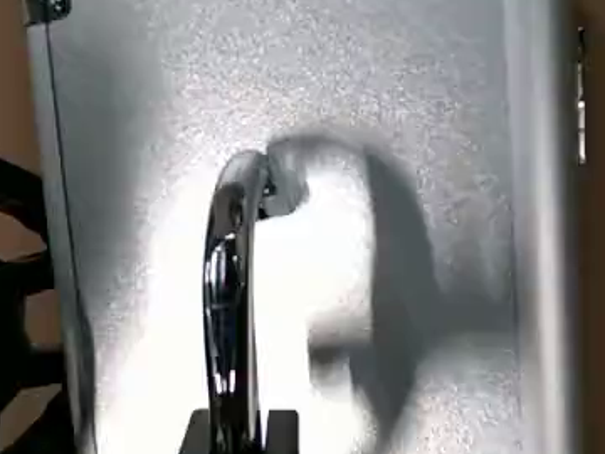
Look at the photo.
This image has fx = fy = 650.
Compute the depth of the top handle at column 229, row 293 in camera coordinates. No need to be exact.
13 centimetres.
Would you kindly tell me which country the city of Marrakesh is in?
Marrakesh is in Morocco.
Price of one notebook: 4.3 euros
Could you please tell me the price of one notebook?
4.3 euros
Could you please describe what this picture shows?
It shows a close-up of a silvery, speckled surface with a shiny chrome handle, a bright patch of light and the handle's shadow, and dark shapes at the left edge.
